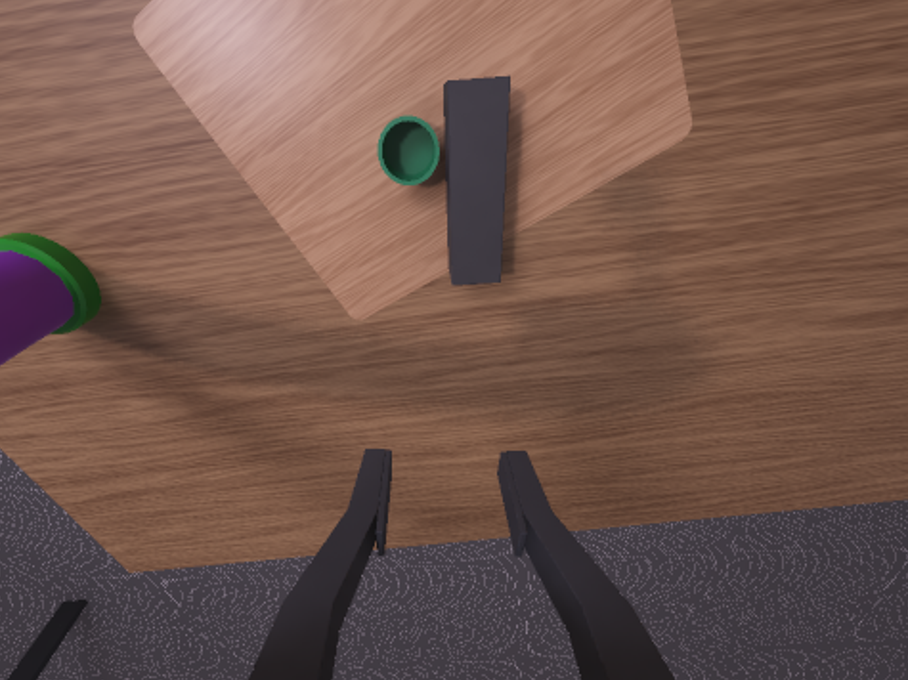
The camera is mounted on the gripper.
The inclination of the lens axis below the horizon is 60 degrees.
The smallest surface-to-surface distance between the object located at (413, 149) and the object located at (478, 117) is 0.6 centimetres.
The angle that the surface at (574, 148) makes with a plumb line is 90 degrees.
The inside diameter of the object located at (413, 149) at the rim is 3.7 centimetres.
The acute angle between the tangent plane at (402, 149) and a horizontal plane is 0 degrees.
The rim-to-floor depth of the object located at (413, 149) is 2.8 centimetres.
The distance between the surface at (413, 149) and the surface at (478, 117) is 6.1 centimetres.
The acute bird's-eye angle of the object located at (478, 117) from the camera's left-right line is 89 degrees.
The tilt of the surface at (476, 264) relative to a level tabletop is 0 degrees.
